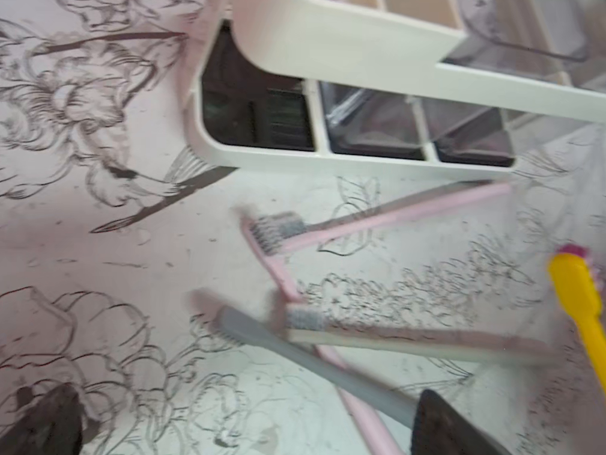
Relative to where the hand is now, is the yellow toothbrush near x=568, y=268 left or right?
right

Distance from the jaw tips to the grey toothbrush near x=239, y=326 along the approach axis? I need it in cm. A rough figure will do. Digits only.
8

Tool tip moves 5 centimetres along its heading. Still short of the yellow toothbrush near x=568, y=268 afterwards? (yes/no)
Yes

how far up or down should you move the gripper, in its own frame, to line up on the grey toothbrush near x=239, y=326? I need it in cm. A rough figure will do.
down: 5

